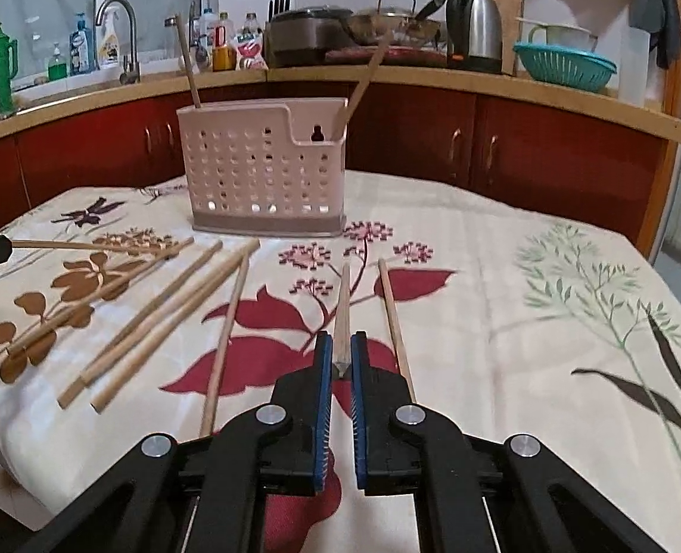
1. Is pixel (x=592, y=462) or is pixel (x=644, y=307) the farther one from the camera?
pixel (x=644, y=307)
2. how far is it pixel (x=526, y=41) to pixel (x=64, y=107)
about 125.1 centimeters
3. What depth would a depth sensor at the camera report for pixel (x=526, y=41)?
about 78.8 centimeters
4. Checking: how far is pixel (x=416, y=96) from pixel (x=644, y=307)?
about 62.5 centimeters
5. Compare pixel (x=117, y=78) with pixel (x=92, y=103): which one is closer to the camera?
pixel (x=92, y=103)
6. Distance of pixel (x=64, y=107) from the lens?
about 63.6 centimeters
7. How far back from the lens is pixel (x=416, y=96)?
about 71.3 centimeters
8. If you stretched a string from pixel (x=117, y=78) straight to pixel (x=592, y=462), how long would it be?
about 168.4 centimeters
